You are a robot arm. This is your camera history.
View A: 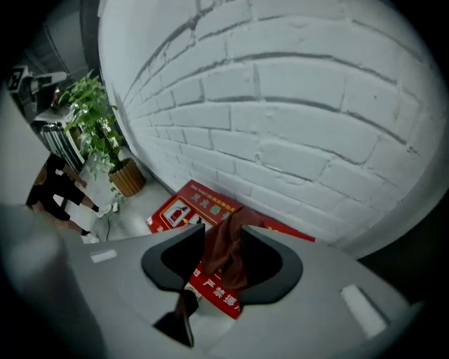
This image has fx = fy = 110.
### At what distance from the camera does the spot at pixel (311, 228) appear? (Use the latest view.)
20.5 cm.

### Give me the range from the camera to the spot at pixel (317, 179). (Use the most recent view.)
14.3 cm.

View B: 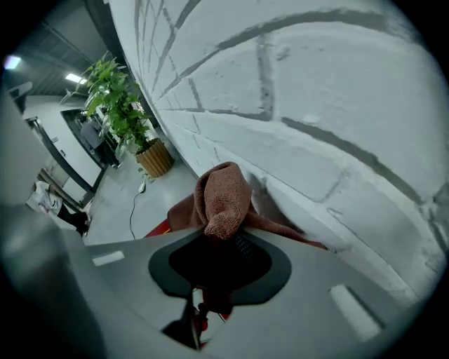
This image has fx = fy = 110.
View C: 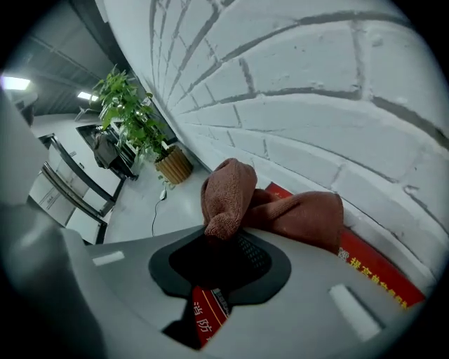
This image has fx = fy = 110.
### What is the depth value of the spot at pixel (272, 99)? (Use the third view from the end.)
12.0 cm.

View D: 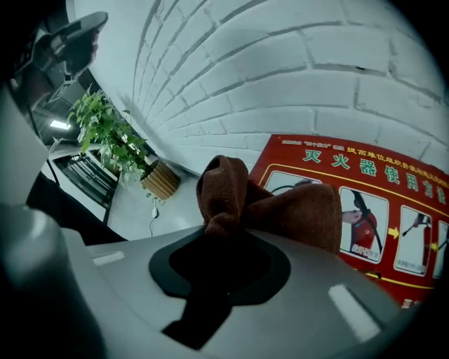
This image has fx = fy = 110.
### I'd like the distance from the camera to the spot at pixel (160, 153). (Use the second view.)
116.7 cm.

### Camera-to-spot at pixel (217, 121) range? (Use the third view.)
26.5 cm.

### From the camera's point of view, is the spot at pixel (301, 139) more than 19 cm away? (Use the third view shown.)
No.

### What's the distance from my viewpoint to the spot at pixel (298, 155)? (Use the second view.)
7.0 cm.

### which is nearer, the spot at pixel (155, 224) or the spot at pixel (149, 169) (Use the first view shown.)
The spot at pixel (155, 224).

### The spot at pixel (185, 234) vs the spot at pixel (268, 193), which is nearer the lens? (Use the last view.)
The spot at pixel (185, 234).

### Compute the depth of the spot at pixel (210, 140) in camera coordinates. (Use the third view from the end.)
20.6 cm.

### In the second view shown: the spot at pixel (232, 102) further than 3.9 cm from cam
Yes.

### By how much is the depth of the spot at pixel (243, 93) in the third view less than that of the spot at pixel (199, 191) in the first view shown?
14.8 cm.

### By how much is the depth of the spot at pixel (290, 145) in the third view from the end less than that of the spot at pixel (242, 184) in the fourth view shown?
3.7 cm.

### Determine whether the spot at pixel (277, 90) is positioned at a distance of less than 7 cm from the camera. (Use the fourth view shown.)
No.

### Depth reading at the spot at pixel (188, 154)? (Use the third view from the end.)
62.8 cm.

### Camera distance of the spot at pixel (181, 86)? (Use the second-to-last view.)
27.4 cm.

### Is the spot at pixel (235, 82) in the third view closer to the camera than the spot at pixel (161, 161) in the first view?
Yes.

